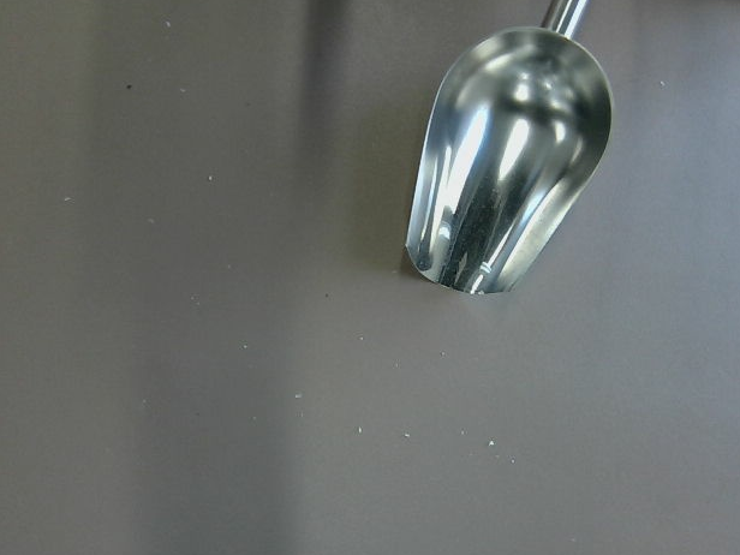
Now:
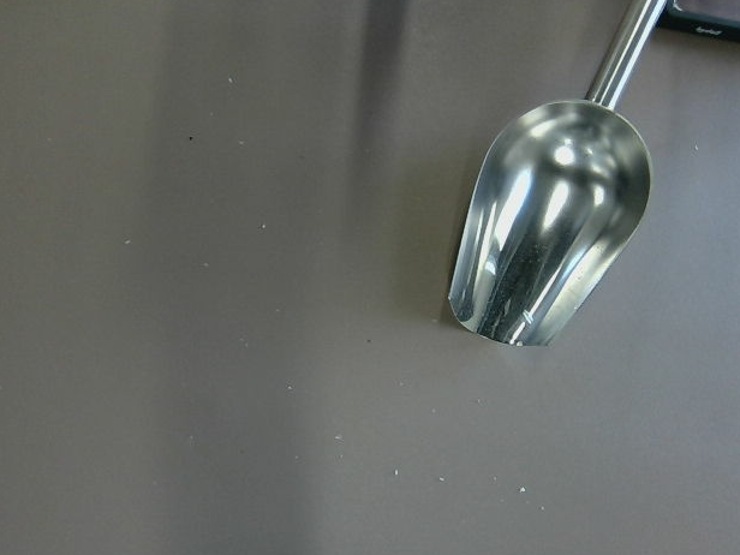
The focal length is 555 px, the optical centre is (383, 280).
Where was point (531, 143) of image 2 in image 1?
[486, 79]
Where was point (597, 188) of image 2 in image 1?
[558, 125]
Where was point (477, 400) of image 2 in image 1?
[441, 353]
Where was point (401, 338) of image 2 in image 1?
[360, 291]
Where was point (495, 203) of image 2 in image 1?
[450, 146]
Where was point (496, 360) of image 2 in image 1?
[459, 310]
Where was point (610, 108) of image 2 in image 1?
[568, 36]
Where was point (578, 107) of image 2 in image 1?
[534, 37]
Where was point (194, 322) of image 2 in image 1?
[141, 282]
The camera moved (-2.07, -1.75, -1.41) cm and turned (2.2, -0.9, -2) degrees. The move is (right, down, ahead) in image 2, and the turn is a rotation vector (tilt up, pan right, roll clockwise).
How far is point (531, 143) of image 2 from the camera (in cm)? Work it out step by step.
In image 1: (486, 79)
Lens distortion: small
Corrected for the turn = (486, 79) rotated by (-2.2, 0.9, 2) degrees = (500, 106)
Disparity in y = 106 - 143 = -37 px
Pixels from centre = 106 - 280 = -174 px
Depth = (focal length * move down - pixels from centre * move ahead) / disparity = (555 * (-1.75) - (-174) * (-1.41)) / (-37) = (-971.25 - 245.34) / (-37) = -1216.59 / (-37) = 32.9 cm
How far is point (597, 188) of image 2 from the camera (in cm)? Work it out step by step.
In image 1: (558, 125)
Lens distortion: small
Corrected for the turn = (558, 125) rotated by (-2.2, 0.9, 2) degrees = (571, 153)
Disparity in y = 153 - 188 = -35 px
Pixels from centre = 153 - 280 = -127 px
Depth = (focal length * move down - pixels from centre * move ahead) / disparity = (555 * (-1.75) - (-127) * (-1.41)) / (-35) = (-971.25 - 179.07) / (-35) = -1150.32 / (-35) = 32.9 cm
